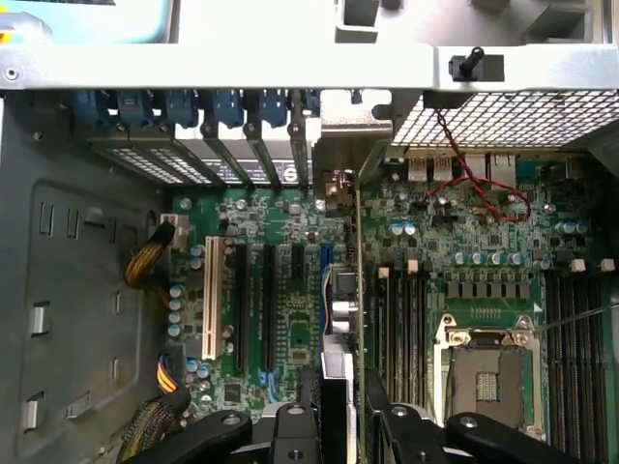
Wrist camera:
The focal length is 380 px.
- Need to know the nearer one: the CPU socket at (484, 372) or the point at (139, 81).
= point at (139, 81)
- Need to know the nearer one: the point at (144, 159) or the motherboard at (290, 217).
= point at (144, 159)
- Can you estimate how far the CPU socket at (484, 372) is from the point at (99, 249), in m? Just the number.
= 0.264
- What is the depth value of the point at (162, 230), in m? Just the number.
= 0.231
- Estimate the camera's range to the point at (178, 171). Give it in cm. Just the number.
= 24.0
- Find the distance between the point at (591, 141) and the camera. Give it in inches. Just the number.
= 9.0
